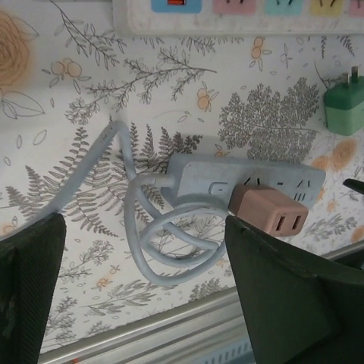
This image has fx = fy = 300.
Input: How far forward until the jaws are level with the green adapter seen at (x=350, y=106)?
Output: Roughly 154 mm.
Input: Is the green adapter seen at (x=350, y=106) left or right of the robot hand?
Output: Right.
